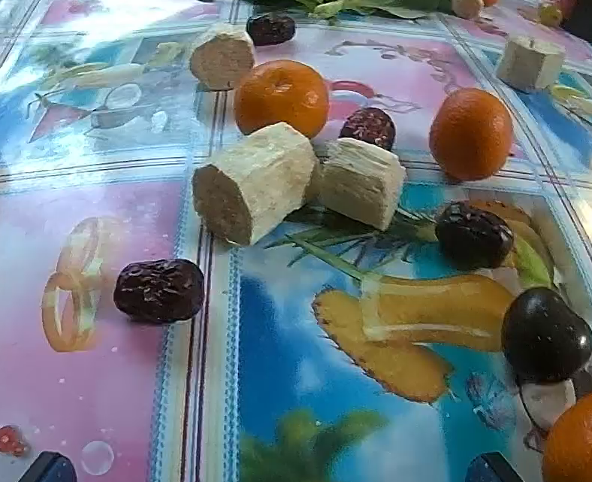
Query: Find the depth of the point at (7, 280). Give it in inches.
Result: 5.2
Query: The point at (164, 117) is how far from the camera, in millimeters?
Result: 189
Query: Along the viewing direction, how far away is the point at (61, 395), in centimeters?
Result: 10.8
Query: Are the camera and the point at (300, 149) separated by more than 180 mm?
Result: Nope
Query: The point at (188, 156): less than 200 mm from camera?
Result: Yep
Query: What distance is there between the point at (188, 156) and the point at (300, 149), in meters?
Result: 0.052
